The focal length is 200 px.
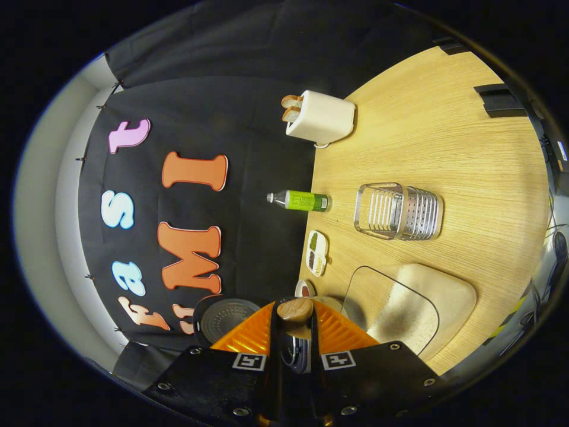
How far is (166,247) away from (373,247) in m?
0.824

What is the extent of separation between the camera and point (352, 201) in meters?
0.474

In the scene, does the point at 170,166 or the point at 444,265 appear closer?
the point at 444,265

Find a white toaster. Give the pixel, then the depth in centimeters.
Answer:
[322,118], 42.0 centimeters

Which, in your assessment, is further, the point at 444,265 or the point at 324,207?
the point at 324,207

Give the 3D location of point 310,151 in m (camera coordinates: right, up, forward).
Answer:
(0.114, 0.315, 0.803)

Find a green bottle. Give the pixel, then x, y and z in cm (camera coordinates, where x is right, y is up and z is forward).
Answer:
[301,200], at (5.0, 4.3, 56.1)

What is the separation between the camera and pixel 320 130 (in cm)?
46.9

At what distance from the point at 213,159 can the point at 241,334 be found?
774 mm

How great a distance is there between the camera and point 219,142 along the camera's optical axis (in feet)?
2.365

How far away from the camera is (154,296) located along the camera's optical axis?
0.753 m

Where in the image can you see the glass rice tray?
[414,308]

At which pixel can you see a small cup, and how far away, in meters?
(304,289), 0.693 meters

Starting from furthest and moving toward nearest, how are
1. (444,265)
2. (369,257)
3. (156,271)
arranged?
(156,271) → (369,257) → (444,265)

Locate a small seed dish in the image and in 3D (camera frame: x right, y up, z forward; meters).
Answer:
(317, 253), at (0.113, -0.157, 0.635)

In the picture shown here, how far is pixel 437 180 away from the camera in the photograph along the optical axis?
0.691 feet

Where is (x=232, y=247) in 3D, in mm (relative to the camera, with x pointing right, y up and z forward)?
(-230, -167, 806)

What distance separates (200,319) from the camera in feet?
1.273

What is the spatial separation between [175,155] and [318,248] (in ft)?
2.379

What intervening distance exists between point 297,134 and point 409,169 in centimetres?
39.2

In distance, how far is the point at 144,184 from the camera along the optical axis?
0.676 meters

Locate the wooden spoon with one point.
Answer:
[294,311]

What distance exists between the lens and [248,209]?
0.795 m
